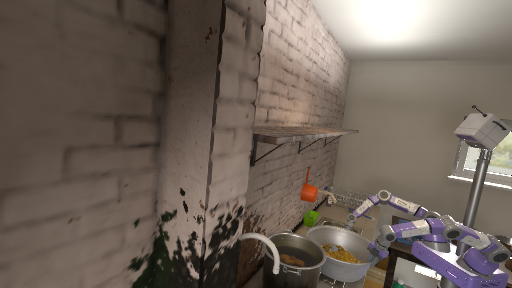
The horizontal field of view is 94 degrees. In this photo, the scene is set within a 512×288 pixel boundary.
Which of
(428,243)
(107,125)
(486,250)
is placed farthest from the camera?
(428,243)

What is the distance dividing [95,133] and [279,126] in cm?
97.8

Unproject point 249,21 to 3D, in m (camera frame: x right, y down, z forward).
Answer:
(-0.018, -0.338, 0.657)

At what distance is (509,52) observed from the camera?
2.009 metres

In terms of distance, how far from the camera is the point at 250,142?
76.2 cm

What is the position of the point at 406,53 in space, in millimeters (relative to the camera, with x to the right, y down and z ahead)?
(1483, -892, 2345)

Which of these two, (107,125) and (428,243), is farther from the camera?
(428,243)

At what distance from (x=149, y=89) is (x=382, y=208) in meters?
2.947

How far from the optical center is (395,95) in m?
2.675

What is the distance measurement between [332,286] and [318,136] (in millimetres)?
909

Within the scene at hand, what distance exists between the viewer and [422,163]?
8.482ft

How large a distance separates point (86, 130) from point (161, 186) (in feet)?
0.874

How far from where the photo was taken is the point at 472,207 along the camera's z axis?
145.8 centimetres

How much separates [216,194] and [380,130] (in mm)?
2646

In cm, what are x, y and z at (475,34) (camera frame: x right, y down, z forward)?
(159.2, -79.4, 172.7)

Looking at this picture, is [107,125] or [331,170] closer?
[107,125]

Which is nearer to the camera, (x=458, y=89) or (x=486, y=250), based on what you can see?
(x=486, y=250)

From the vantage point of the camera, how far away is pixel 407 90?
2614mm

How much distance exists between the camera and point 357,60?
2.816 m

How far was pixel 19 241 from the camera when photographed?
0.470 metres

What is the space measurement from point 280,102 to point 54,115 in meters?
1.059

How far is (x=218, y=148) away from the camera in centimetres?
62.7

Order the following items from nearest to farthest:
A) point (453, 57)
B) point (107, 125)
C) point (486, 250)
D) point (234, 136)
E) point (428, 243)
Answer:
point (107, 125) < point (234, 136) < point (486, 250) < point (428, 243) < point (453, 57)
